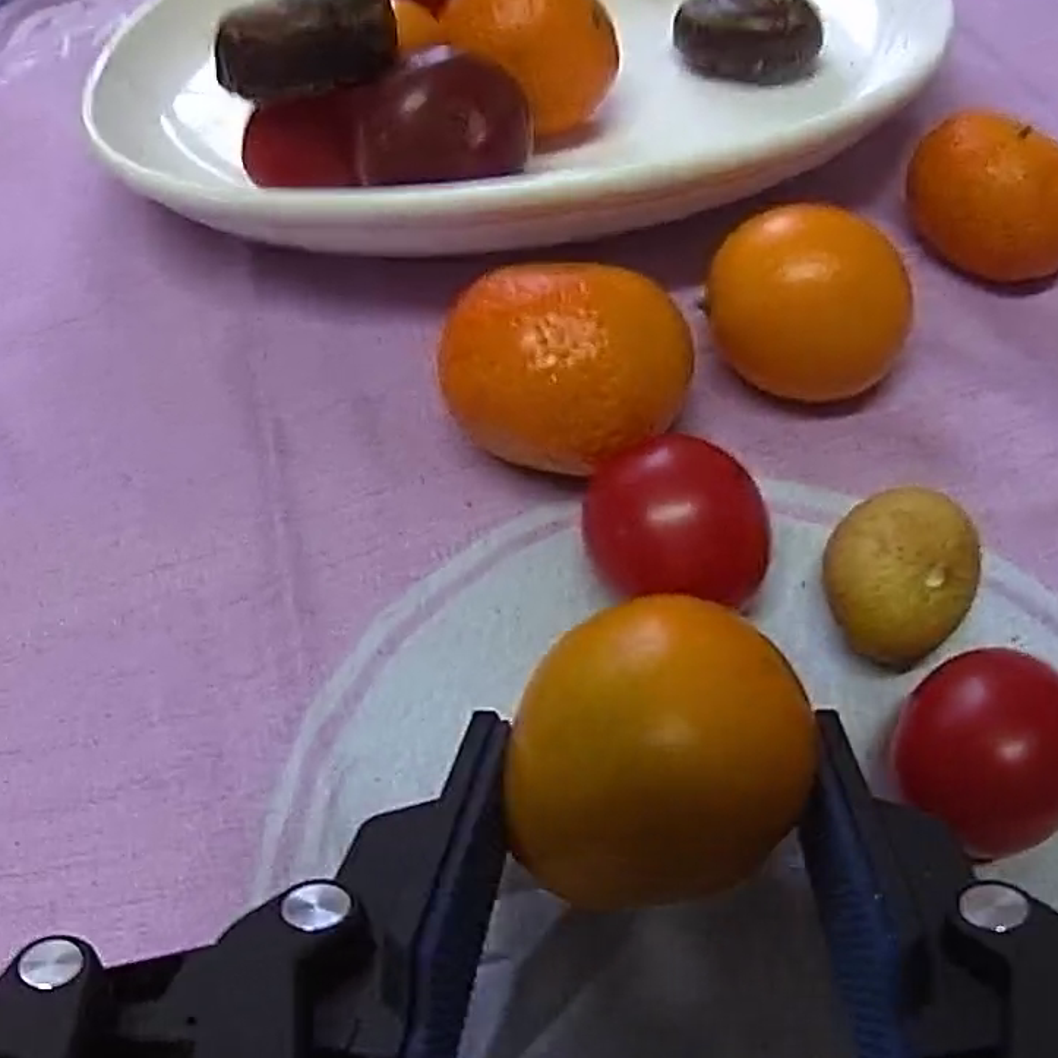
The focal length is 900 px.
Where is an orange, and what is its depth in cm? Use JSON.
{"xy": [662, 752], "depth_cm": 9.4}
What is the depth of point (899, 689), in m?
0.14
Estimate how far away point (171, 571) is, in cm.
15.1
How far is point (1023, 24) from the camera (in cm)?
27.0
